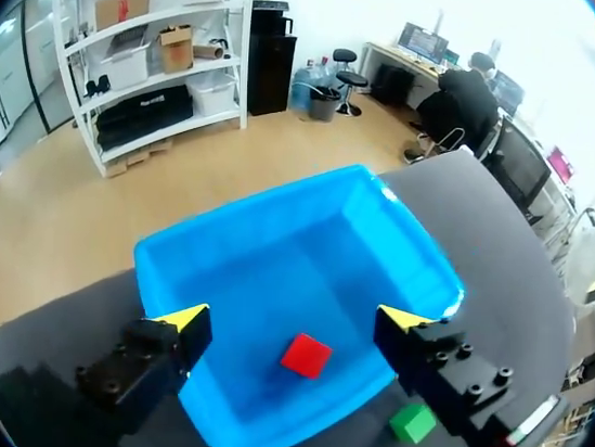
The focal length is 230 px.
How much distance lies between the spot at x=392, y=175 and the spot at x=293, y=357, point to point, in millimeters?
About 305 mm apart.
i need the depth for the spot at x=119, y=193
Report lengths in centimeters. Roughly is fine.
Roughly 108 cm.
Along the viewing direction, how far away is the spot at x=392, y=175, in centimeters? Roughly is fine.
Maybe 34 cm.
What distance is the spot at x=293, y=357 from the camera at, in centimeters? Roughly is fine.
Around 15 cm.
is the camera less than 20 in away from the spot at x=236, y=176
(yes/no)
No.
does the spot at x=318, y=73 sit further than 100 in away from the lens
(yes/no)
No.
